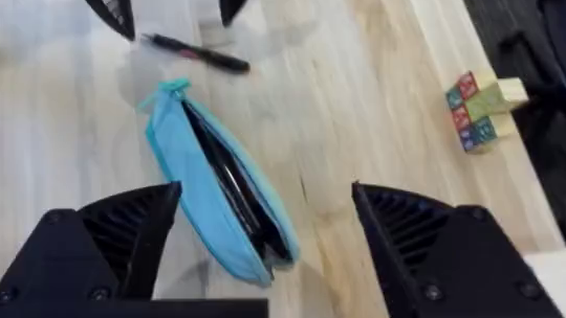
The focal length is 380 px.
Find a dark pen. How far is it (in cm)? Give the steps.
Location: (220, 61)
Endpoints: (146, 38), (248, 69)
Apparent size = sqrt((248 - 146)^2 + (69 - 38)^2) = 107 px
Actual size: about 13.9 cm
Distance from the camera = focal length * actual size / apparent size = 380 * 13.9 / 107 = 49.4 cm
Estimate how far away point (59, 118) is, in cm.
44.8
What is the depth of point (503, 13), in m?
1.827
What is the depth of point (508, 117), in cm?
46.3
